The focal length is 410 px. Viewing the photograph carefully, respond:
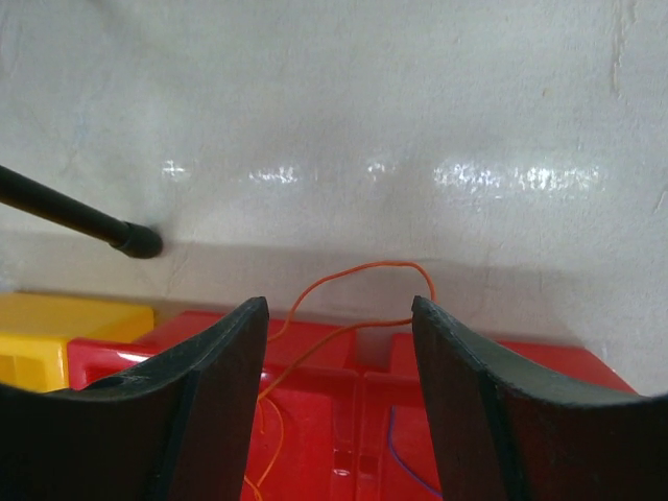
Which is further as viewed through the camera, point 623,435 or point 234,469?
point 234,469

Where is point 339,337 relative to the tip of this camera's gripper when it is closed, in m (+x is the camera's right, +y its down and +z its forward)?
(0.000, 0.024, 0.066)

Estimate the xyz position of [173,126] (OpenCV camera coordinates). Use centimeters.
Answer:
(-9.3, -7.2, 22.4)

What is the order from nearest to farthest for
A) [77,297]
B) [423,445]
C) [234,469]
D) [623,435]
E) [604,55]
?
[623,435] < [234,469] < [604,55] < [423,445] < [77,297]

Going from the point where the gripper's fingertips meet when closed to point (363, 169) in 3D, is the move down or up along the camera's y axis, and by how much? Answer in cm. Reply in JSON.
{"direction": "up", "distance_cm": 6.3}

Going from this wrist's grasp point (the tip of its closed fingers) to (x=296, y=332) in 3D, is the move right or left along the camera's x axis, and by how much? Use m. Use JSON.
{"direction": "left", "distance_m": 0.023}

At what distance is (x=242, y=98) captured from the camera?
21.6 centimetres

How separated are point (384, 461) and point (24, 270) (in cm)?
24.6

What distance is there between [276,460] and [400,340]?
11.0 centimetres

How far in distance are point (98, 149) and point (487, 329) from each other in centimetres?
23.9

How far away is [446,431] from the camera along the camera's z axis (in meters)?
0.102

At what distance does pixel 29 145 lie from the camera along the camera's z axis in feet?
0.784

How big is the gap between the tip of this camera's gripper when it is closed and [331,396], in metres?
0.034

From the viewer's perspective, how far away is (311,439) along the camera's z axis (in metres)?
0.240

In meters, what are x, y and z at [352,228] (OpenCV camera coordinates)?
(0.005, -0.015, 0.219)

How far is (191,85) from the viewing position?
21.9cm

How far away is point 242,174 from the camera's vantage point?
8.78 inches

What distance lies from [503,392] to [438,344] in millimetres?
42

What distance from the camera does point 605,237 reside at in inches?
7.91

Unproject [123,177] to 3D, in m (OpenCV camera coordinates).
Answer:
(-0.125, -0.045, 0.234)

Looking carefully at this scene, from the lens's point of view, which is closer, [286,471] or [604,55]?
[604,55]

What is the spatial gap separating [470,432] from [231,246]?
0.582 feet

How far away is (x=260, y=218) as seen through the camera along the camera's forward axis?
0.741 ft

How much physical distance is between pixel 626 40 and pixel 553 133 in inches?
1.96

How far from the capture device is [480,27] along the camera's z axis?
0.636ft

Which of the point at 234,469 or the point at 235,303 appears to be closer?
the point at 234,469

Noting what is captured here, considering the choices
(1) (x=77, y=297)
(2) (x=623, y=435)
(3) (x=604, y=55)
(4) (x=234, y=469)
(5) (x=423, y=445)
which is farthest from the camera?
(1) (x=77, y=297)
